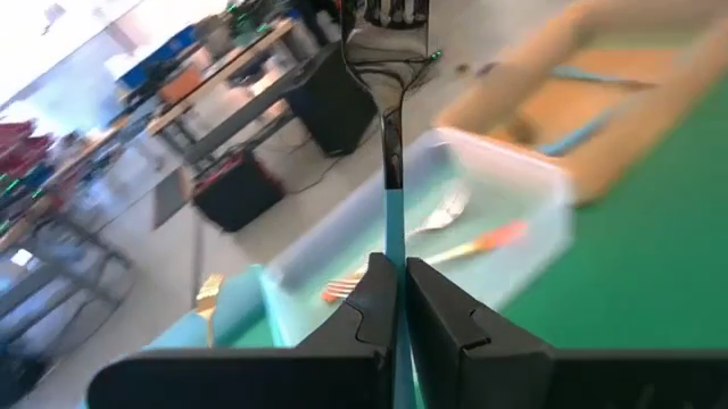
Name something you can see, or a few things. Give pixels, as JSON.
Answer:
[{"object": "teal-handled fork", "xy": [389, 193]}]

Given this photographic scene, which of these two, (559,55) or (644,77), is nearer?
(644,77)

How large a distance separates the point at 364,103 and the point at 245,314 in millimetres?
2358

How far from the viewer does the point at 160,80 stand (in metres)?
2.736

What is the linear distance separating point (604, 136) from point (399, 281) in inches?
11.00

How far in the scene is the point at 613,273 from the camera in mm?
276

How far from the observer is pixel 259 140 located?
10.055 feet

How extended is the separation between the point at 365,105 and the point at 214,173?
1.159 meters

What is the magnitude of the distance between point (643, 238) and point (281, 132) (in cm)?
336.5

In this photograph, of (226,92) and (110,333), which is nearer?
(110,333)

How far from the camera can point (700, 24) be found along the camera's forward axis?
1.197 ft

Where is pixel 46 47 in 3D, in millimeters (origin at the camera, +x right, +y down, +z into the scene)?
(-2776, -1395, 3154)

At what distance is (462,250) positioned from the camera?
0.360 meters

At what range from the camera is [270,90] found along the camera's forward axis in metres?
2.439

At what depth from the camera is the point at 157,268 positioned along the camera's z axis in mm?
2957

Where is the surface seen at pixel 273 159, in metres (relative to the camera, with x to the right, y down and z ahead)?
(-0.823, -0.429, 3.237)

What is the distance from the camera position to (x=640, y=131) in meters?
0.306

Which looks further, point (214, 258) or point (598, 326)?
point (214, 258)
